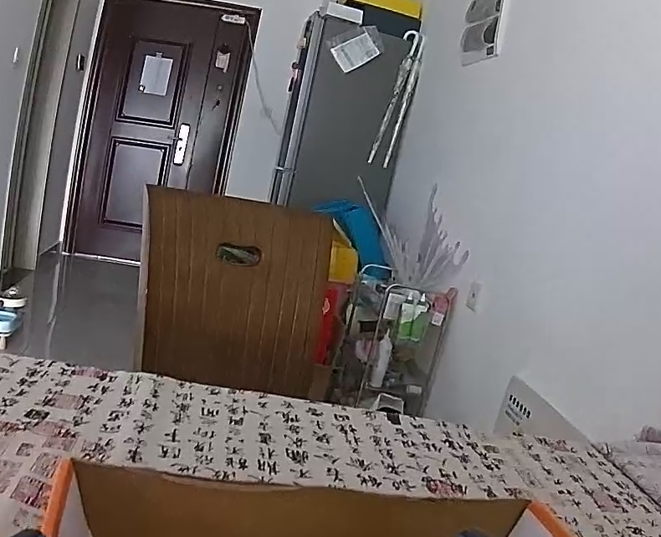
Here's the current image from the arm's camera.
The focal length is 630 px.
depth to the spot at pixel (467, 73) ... 244 cm
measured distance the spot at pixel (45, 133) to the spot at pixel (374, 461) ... 373 cm
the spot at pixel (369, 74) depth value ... 306 cm
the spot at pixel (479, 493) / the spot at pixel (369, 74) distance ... 276 cm
